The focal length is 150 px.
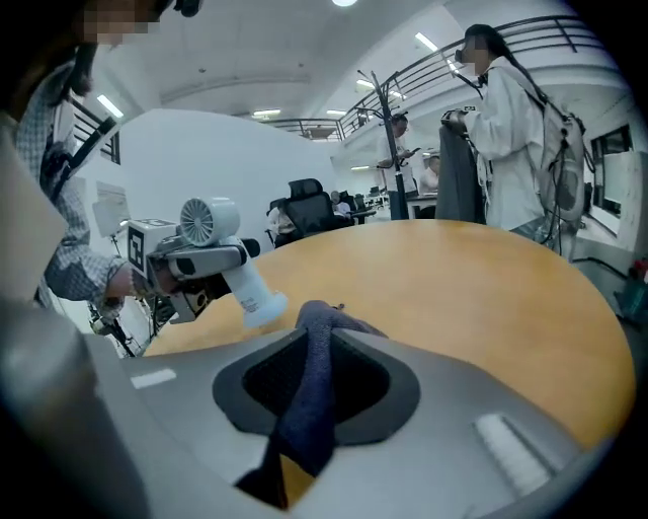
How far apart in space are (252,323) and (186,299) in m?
0.106

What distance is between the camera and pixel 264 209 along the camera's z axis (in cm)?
238.8

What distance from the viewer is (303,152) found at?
262.7 centimetres

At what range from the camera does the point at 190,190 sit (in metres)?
1.742

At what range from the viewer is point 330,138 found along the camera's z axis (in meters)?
4.275

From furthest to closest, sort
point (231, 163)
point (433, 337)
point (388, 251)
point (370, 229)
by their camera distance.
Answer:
point (231, 163) > point (370, 229) > point (388, 251) > point (433, 337)

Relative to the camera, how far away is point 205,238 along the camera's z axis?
0.494 ft

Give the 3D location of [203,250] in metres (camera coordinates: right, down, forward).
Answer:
(-0.133, -0.005, 0.143)

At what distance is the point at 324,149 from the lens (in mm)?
2861

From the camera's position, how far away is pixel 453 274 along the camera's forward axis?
8.62 inches

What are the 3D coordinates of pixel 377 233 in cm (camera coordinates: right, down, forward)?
(20.3, -8.4, 55.6)

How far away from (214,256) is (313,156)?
10.766 feet

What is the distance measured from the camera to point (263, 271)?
0.478 m

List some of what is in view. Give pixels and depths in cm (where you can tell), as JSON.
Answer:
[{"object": "cloth", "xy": [309, 375]}, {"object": "table", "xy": [446, 294], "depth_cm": 18.5}, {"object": "fan", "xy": [211, 224], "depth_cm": 14.9}]

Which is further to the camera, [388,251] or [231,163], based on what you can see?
[231,163]

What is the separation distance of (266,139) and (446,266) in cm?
311.8

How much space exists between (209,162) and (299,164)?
1.559 m

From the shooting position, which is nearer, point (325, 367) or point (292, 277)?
point (325, 367)
